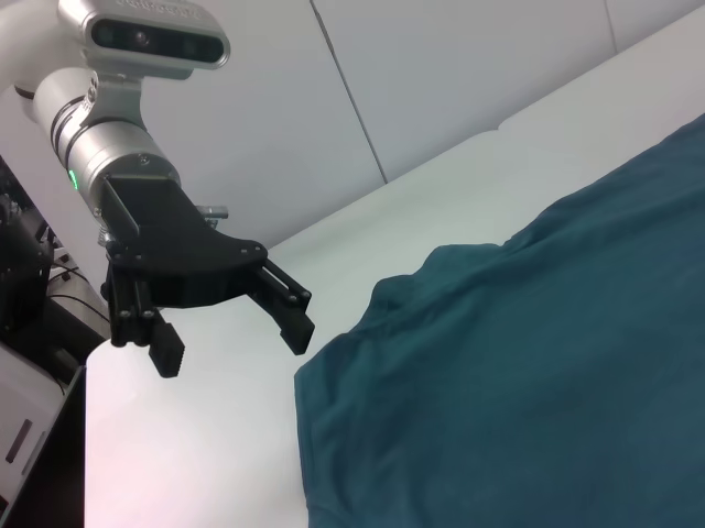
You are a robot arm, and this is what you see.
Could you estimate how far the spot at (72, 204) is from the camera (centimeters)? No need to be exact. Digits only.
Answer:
78
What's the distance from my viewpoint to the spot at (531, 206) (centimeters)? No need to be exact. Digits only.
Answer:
67
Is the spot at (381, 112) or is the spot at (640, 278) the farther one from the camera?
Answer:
spot at (381, 112)
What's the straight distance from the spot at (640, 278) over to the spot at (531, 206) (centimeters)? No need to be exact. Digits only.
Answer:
19
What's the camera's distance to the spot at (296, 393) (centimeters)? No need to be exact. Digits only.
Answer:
54
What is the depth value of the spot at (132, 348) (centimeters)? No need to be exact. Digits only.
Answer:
76
